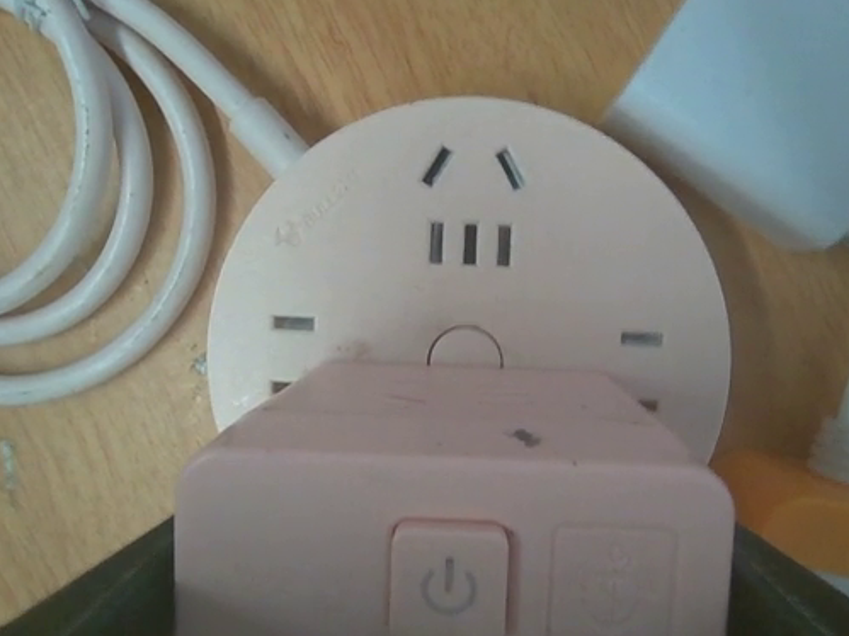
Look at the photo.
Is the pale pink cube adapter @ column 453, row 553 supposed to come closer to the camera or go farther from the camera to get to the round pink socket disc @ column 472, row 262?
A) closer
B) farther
B)
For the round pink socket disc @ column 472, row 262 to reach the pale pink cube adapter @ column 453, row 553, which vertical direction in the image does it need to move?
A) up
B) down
B)
